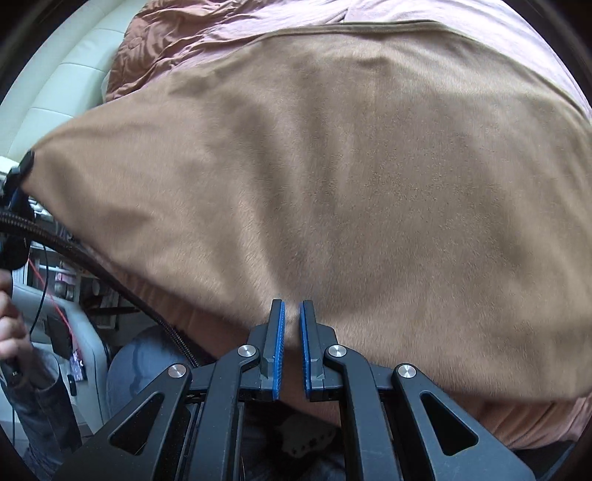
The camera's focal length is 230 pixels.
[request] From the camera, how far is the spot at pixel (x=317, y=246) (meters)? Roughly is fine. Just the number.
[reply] 0.13
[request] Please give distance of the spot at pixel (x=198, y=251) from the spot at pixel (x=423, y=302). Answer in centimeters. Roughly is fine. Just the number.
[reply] 14
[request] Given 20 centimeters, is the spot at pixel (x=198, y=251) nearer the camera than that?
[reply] Yes
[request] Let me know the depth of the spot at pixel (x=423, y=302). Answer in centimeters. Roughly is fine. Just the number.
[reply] 11
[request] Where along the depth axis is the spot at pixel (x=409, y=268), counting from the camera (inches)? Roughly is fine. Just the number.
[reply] 5
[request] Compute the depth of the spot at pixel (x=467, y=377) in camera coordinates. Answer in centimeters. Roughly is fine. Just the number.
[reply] 9
